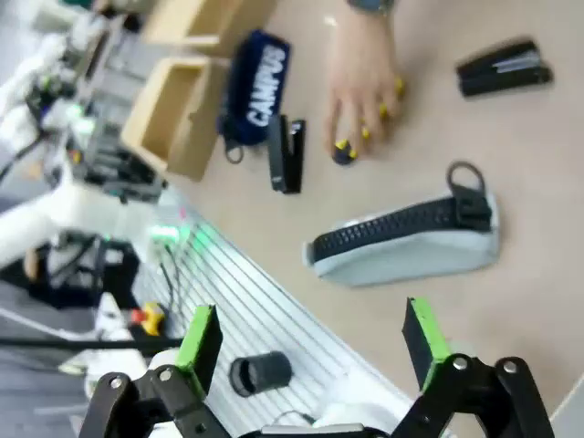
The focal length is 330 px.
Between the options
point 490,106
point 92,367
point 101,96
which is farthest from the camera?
point 101,96

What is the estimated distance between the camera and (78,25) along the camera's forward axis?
4.238 meters

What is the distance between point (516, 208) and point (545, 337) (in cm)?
14.2

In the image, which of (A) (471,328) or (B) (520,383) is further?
(A) (471,328)

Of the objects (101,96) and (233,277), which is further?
(101,96)

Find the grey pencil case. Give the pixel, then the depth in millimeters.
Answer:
[401,243], 302 millimeters

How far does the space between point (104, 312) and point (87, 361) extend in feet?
0.978

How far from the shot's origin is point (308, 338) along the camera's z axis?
0.615 meters

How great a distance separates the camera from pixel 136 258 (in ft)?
7.130

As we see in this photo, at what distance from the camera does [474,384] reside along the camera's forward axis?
0.083 meters

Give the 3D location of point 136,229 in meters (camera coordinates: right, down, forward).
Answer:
(-0.437, 0.012, 0.866)

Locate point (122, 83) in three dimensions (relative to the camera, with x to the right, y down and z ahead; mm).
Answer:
(-1887, -1579, 3150)

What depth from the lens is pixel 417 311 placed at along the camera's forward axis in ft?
0.402

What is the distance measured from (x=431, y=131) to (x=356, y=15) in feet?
0.548

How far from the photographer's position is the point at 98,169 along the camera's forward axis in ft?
7.645

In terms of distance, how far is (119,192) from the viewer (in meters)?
2.292

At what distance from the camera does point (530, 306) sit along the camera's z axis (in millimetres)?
278

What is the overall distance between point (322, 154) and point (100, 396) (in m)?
0.445
